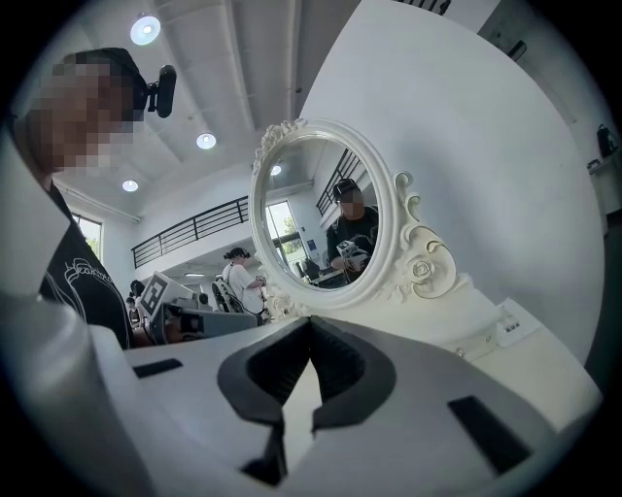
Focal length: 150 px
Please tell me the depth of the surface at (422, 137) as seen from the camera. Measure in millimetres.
383 millimetres.
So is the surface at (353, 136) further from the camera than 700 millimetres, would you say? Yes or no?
No.
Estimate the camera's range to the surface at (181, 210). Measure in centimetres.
385.8 centimetres.
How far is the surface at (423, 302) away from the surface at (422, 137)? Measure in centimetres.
55.7 centimetres.
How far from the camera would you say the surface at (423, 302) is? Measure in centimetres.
29.2 centimetres.
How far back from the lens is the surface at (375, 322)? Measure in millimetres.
345 millimetres.
